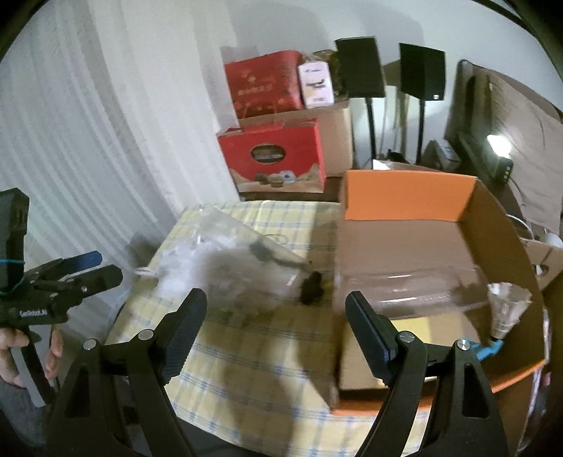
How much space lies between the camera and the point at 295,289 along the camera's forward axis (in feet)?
0.925

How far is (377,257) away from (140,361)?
29.7 cm

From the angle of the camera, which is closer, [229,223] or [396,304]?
[396,304]

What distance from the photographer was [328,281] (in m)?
0.277

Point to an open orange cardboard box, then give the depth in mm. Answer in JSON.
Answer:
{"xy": [415, 197], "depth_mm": 280}

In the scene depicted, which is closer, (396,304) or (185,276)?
(396,304)

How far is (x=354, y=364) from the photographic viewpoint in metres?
0.136

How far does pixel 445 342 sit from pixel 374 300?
12.0 centimetres

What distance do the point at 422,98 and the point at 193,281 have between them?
869 millimetres

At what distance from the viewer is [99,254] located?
21.0cm

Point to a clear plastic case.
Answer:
[412,285]

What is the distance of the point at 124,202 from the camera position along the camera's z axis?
0.437 meters

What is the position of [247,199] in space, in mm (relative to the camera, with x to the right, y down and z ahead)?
(-102, -121, 768)

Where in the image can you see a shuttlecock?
(507, 309)

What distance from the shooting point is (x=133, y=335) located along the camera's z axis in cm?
27.4

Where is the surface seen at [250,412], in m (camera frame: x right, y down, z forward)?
(-0.028, 0.196, 0.176)

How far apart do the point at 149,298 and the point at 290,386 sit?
0.914 feet

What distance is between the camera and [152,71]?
31.4cm

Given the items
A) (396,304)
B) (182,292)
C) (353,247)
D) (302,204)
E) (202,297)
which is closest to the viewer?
(202,297)

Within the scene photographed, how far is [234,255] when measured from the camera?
284 mm
